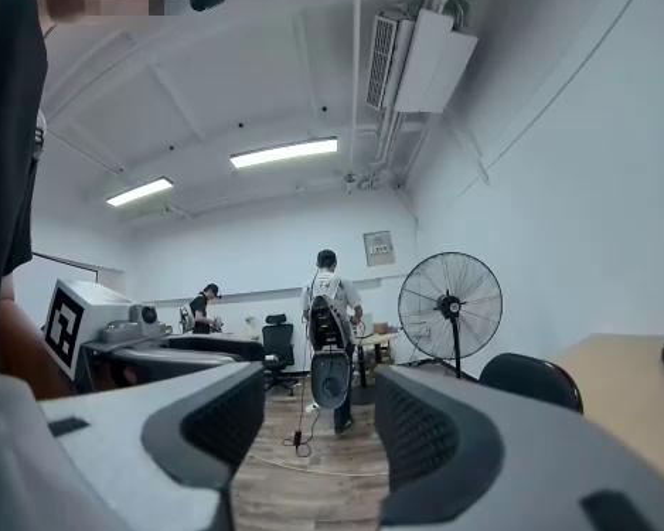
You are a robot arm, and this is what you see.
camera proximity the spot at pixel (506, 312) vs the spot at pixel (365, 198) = the spot at pixel (506, 312)
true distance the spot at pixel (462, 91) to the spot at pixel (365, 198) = 7.6 feet
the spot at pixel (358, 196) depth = 12.5 feet
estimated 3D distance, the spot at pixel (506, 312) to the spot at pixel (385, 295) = 6.5 feet
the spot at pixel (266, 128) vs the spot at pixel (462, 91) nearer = the spot at pixel (462, 91)
